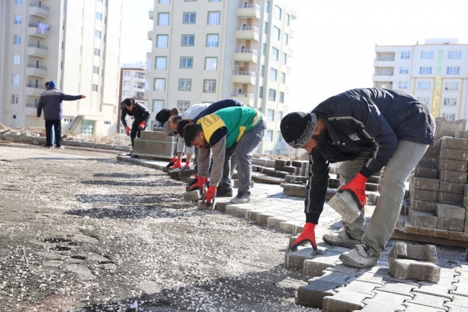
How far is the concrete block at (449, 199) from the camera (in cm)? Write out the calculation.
Endpoints: (438, 197), (463, 200)
Real size ≈ 25.8 cm
Size in the image = √((463 − 438)² + (200 − 197)²) = 25 px
Focal length ≈ 460 px
Distance = focal length × real size / size in the image = 460 × 25.8 / 25 = 474.7 cm
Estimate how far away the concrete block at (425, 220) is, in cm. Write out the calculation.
Endpoints: (409, 216), (437, 221)
Real size ≈ 28.0 cm
Size in the image = √((437 − 409)² + (221 − 216)²) = 28 px
Distance = focal length × real size / size in the image = 460 × 28.0 / 28 = 460.0 cm
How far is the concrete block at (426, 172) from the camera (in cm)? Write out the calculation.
Endpoints: (414, 171), (438, 174)
Real size ≈ 26.0 cm
Size in the image = √((438 − 414)² + (174 − 171)²) = 24 px
Distance = focal length × real size / size in the image = 460 × 26.0 / 24 = 498.3 cm
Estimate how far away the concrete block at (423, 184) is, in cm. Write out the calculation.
Endpoints: (411, 182), (439, 185)
Real size ≈ 28.5 cm
Size in the image = √((439 − 411)² + (185 − 182)²) = 28 px
Distance = focal length × real size / size in the image = 460 × 28.5 / 28 = 468.2 cm
